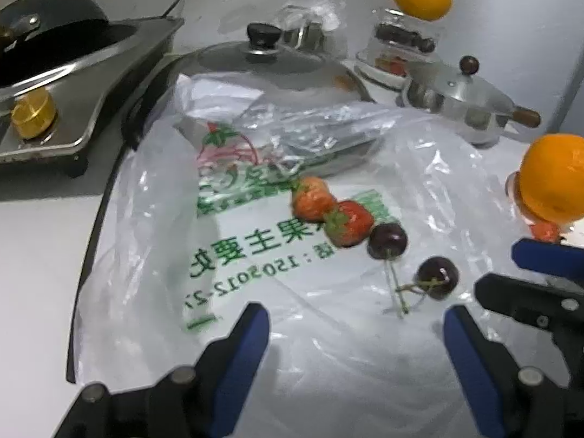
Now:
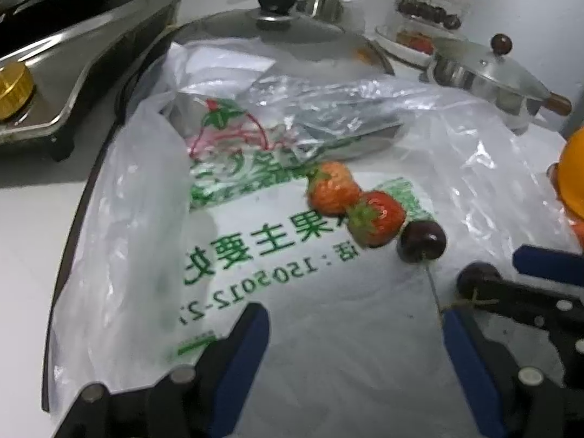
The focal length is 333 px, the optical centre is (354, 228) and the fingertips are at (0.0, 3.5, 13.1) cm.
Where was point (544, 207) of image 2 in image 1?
[497, 209]
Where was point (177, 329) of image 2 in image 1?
[185, 312]
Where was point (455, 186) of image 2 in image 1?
[420, 193]
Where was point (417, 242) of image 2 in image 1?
[382, 241]
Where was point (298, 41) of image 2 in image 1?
[283, 72]
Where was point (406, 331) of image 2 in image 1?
[374, 315]
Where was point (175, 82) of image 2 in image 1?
[182, 107]
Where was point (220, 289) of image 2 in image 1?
[219, 281]
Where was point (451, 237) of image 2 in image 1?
[414, 237]
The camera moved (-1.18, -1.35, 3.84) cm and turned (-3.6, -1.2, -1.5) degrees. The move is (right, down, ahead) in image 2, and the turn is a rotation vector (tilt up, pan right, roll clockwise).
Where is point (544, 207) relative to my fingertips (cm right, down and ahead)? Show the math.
In image 1: (497, 209)
Lens distortion: too large to triangulate
Depth by eye ≈ 18.3 cm
Right of the camera ≈ 11.8 cm
Down from the camera ≈ -1.3 cm
Offset = (right, down, depth) - fingertips = (11.8, -1.3, 18.3) - (0.0, 3.5, 13.1) = (11.8, -4.8, 5.2) cm
Would the fingertips close on that exact spot? no
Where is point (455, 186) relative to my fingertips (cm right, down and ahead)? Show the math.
In image 1: (420, 193)
Lens distortion: too large to triangulate
Depth by eye ≈ 22.1 cm
Right of the camera ≈ 7.0 cm
Down from the camera ≈ -2.9 cm
Offset = (right, down, depth) - fingertips = (7.0, -2.9, 22.1) - (0.0, 3.5, 13.1) = (7.0, -6.4, 9.0) cm
Would the fingertips close on that exact spot? no
